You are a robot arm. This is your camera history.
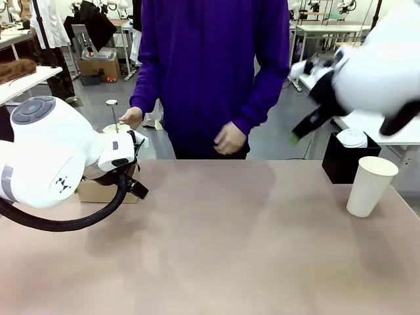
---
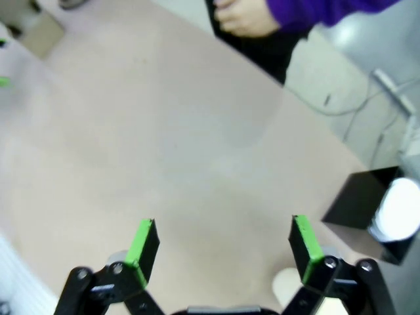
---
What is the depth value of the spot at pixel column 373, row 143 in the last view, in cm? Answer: 135.7 cm
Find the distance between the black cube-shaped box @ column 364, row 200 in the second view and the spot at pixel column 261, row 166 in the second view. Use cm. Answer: 18.3 cm
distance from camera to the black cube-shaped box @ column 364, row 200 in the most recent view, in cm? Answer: 31.6 cm
